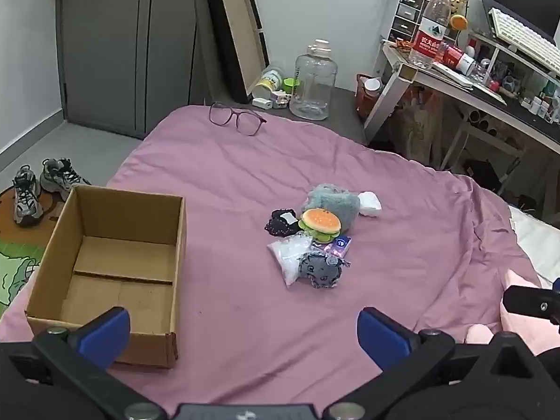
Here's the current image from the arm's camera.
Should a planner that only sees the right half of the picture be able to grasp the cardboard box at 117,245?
no
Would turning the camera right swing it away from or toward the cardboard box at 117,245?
away from
